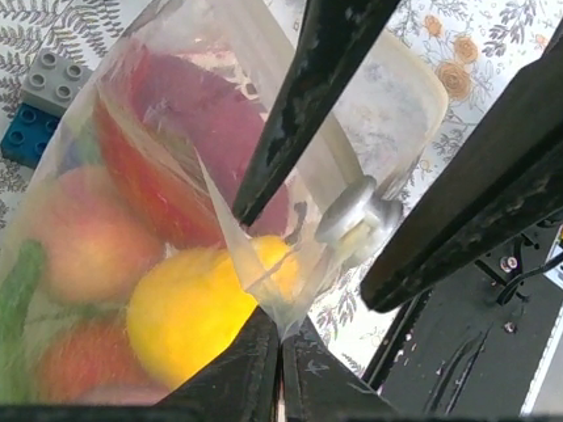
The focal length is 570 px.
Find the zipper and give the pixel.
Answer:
[357, 212]

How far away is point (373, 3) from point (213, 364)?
63 mm

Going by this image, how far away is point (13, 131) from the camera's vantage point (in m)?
0.348

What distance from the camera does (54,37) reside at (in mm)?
399

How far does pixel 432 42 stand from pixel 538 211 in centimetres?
48.0

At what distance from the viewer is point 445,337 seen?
443mm

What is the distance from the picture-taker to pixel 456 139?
50.6 centimetres

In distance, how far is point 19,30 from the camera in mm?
392

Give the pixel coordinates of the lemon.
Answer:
(190, 308)

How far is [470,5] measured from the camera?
56.2cm

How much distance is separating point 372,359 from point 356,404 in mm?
354

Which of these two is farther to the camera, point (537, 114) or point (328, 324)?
point (328, 324)

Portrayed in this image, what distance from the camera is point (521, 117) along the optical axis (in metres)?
0.088

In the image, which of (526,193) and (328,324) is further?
(328,324)

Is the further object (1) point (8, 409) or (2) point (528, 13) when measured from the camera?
(2) point (528, 13)

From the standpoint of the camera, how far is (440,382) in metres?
0.430

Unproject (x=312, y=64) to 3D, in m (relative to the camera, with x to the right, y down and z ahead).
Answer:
(0.005, -0.022, 0.087)

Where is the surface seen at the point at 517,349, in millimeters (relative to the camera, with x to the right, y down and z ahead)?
(198, 116, 463)

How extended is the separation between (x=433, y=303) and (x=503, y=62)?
263mm
